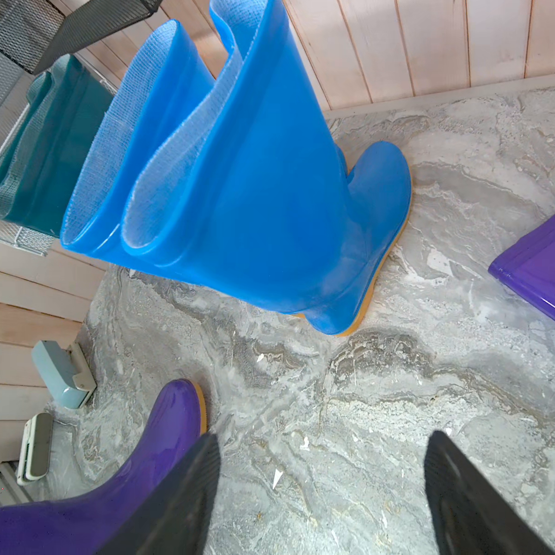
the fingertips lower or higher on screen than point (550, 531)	higher
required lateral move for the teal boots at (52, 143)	left
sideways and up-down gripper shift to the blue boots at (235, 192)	left by 5 cm; up by 5 cm
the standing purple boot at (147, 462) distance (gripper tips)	38 cm
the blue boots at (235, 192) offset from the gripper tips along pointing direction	10 cm
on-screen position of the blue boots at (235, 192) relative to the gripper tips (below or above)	above
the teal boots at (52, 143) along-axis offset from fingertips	24 cm
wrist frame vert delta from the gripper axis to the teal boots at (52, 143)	up by 6 cm
